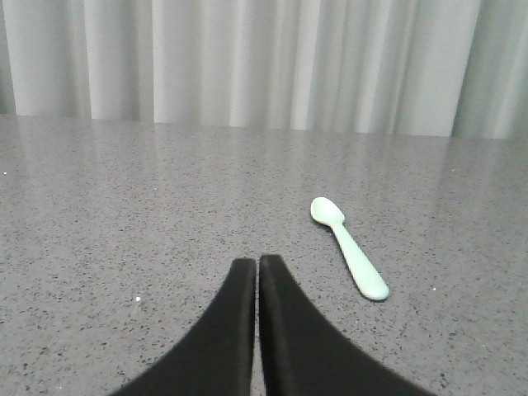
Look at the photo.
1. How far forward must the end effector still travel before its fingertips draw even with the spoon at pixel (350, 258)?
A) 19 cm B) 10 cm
A
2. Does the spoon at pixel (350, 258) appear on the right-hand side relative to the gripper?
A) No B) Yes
B
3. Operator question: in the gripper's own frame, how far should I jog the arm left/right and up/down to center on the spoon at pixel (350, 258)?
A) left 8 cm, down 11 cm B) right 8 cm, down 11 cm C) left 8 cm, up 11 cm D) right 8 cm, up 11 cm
B
